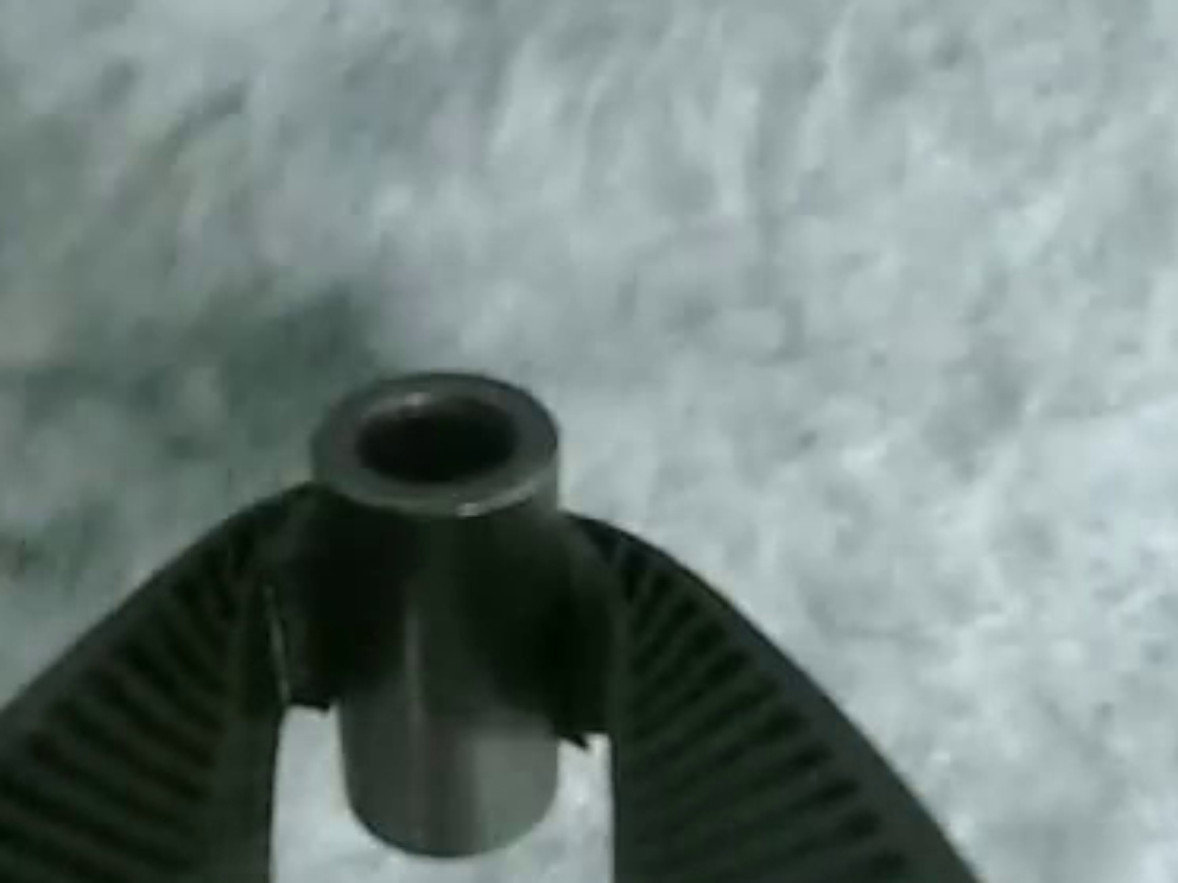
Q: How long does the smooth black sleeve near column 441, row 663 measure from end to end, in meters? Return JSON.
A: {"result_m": 0.040}
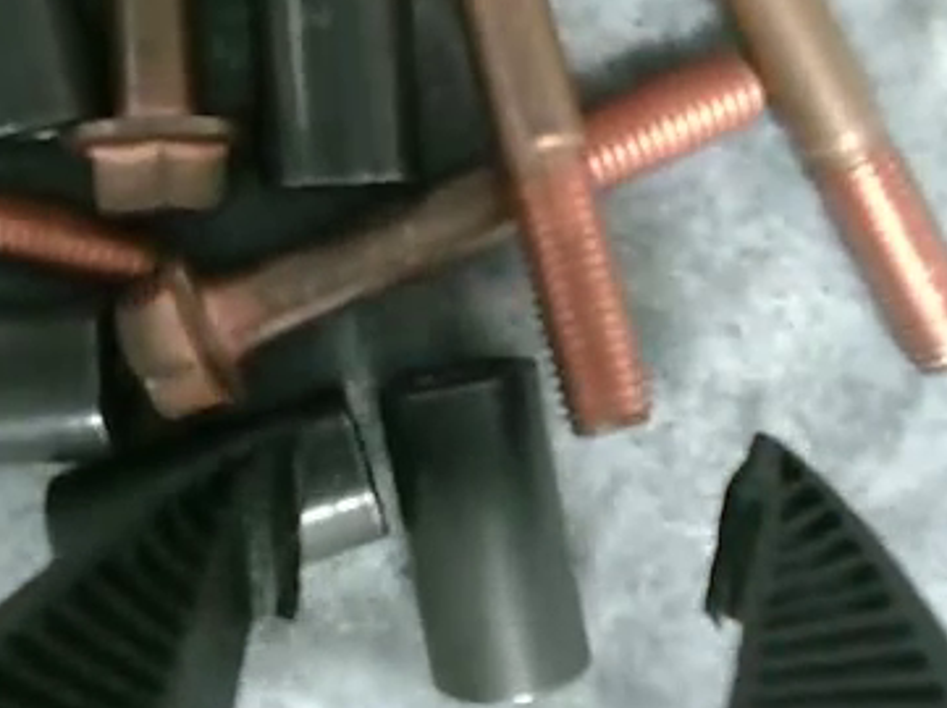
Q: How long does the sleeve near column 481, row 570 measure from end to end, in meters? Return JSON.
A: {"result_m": 0.036}
